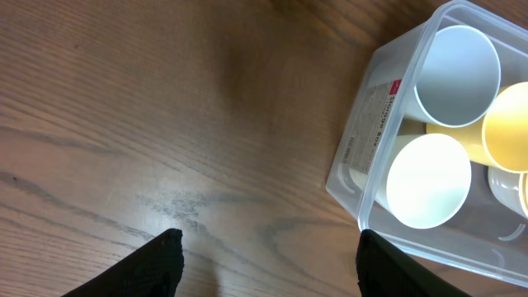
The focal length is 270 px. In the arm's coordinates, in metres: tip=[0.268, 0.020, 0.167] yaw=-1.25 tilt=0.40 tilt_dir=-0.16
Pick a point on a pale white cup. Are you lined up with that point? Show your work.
Pale white cup: pixel (426, 180)
Spot straight below the gripper: (230, 165)
Gap right in the picture: about 0.151 m
Gap up in the picture: about -0.002 m
Picture right, in the arm's axes = (cos(yaw), sin(yaw)) = (cos(-1.25), sin(-1.25)) = (0.315, -0.949)
Picture up, in the arm's axes = (-sin(yaw), cos(yaw)) = (0.949, 0.315)
Move = gap right * picture right + gap up * picture up = 0.151 * (0.315, -0.949) + (-0.002) * (0.949, 0.315) = (0.046, -0.144) m
Goal = tip + move = (0.268, 0.020) + (0.046, -0.144) = (0.314, -0.124) m
Length of the move = sqrt(0.046^2 + (-0.144)^2) = 0.151 m
Lined up (within 0.02 m)? 0.151 >= 0.02, so no
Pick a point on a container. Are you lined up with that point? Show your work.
Container: pixel (470, 231)
Spot straight below the gripper: (230, 165)
Gap right in the picture: about 0.299 m
Gap up in the picture: about -0.089 m
Picture right, in the arm's axes = (cos(yaw), sin(yaw)) = (cos(-1.25), sin(-1.25)) = (0.315, -0.949)
Picture up, in the arm's axes = (-sin(yaw), cos(yaw)) = (0.949, 0.315)
Move = gap right * picture right + gap up * picture up = 0.299 * (0.315, -0.949) + (-0.089) * (0.949, 0.315) = (0.010, -0.312) m
Goal = tip + move = (0.268, 0.020) + (0.010, -0.312) = (0.278, -0.292) m
Length of the move = sqrt(0.010^2 + (-0.312)^2) = 0.312 m
Lined up (within 0.02 m)? 0.312 >= 0.02, so no
